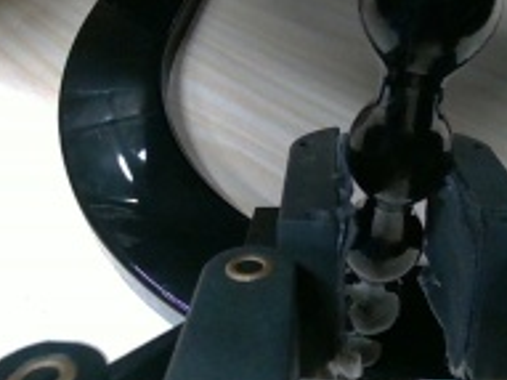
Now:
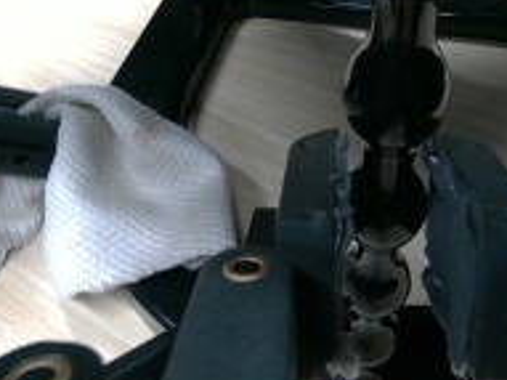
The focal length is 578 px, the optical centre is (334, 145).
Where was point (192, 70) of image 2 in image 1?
[176, 4]
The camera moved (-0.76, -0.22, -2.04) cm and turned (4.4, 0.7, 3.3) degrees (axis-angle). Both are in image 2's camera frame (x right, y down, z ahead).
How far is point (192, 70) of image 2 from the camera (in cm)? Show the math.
Same point in image 1: (176, 4)
Lens distortion: small
With the camera's turn undone = (176, 4) rotated by (-4.4, -0.7, -3.3) degrees = (164, 59)
Parallax in x = 164 − 192 = -28 px
Pixels from centre = 164 − 334 = -170 px
Depth = (focal length × move right − pixels from centre × move ahead) / parallax = (578 × (-0.76) − (-170) × (-2.04)) / (-28) = (-439.28 − 346.8) / (-28) = -786.08 / (-28) = 28.1 cm
